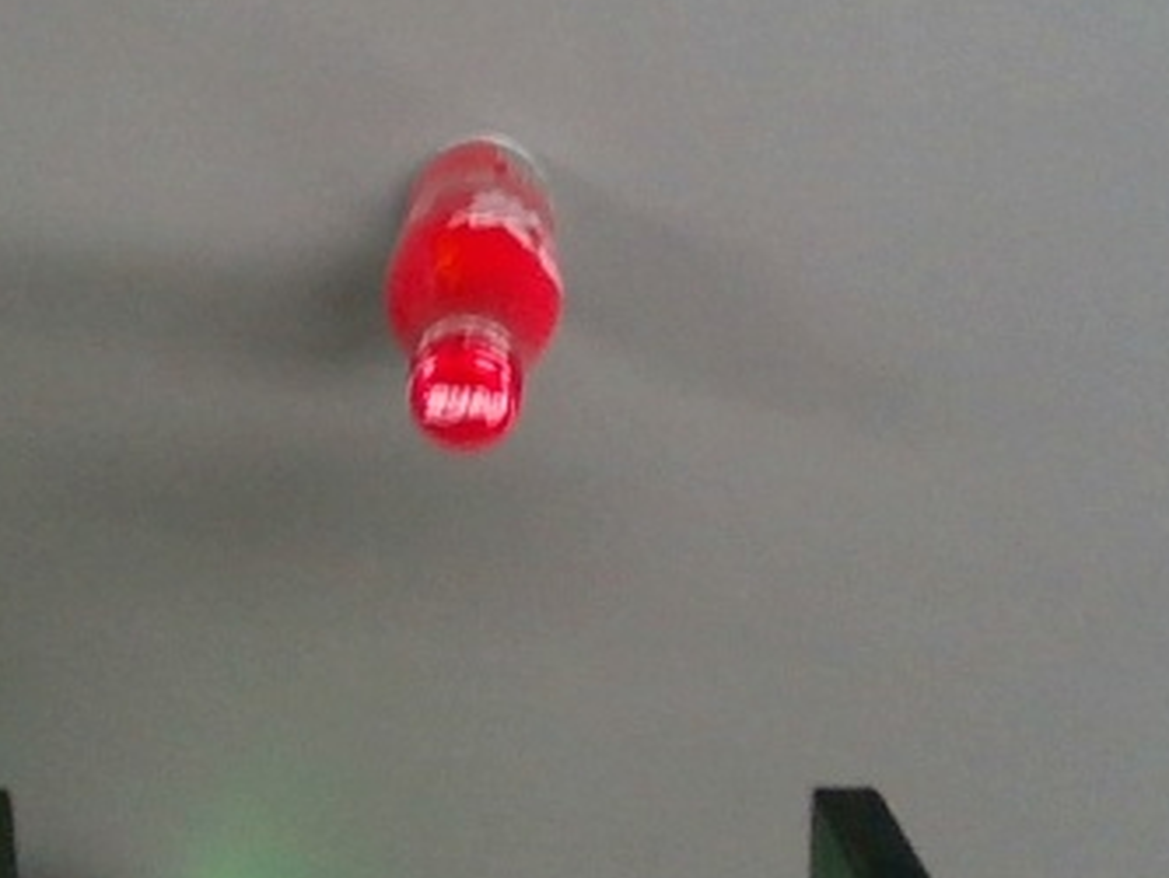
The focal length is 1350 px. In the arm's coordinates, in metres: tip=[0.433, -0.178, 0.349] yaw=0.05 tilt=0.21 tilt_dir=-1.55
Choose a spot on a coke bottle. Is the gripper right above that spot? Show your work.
Coke bottle: at (474, 285)
Where the gripper would land: (451, 273)
Gap right in the picture ≈ 0.007 m
Gap up in the picture ≈ -0.003 m
Picture right, in the arm's axes = (cos(yaw), sin(yaw)) = (cos(0.05), sin(0.05)) = (0.999, 0.050)
Picture up, in the arm's axes = (-sin(yaw), cos(yaw)) = (-0.050, 0.999)
Move = gap right × picture right + gap up × picture up = 0.007 × (0.999, 0.050) + (-0.003) × (-0.050, 0.999) = (0.007, -0.003) m
New position = tip + move = (0.433, -0.178) + (0.007, -0.003) = (0.440, -0.181) m
Distance to move = √(0.007² + (-0.003)²) = 0.008 m
Lined up (within 0.02 m)? 0.008 < 0.02, so yes
